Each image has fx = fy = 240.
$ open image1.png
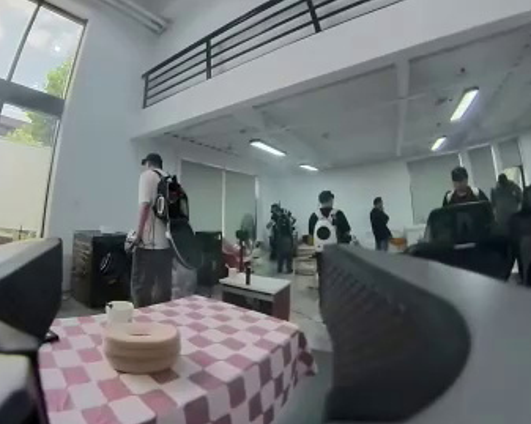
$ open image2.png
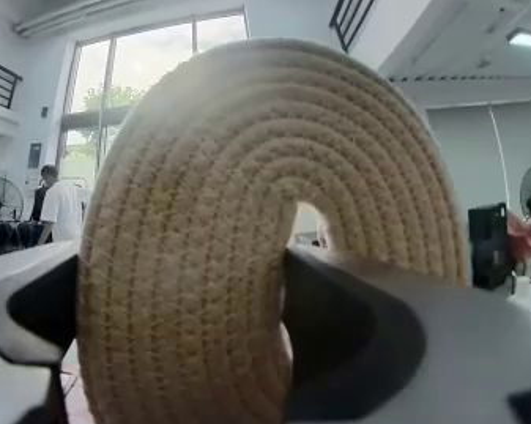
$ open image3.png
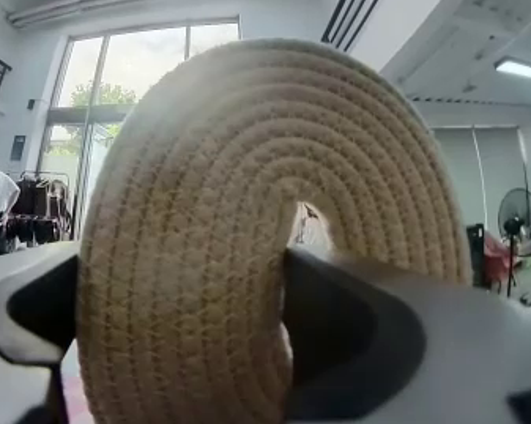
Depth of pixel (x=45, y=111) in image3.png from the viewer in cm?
Roughly 264 cm from the viewpoint.
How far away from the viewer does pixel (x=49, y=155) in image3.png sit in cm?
285 cm, roughly.
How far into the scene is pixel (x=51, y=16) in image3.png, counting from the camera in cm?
The depth is 213 cm.
